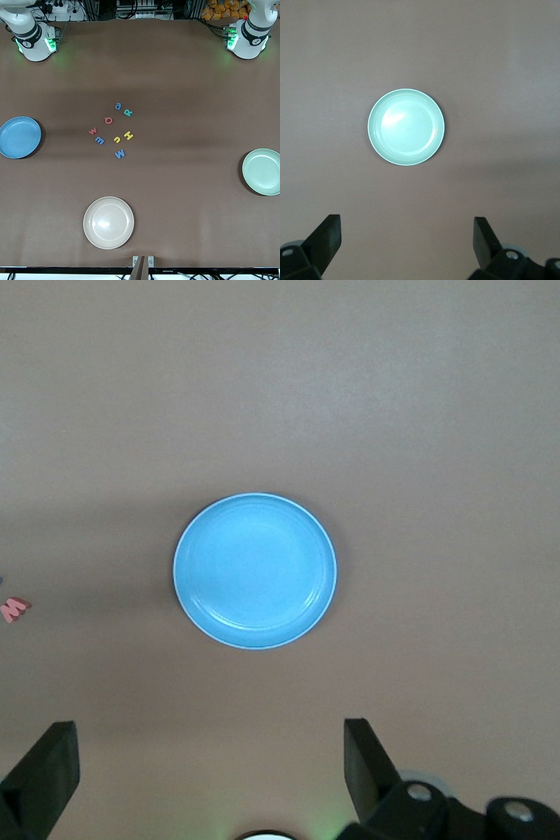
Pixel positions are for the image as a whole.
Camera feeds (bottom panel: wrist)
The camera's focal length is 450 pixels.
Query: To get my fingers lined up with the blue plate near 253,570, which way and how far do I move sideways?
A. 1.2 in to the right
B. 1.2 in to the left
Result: A.
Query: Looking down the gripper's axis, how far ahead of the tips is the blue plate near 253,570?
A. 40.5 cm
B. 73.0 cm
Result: A.
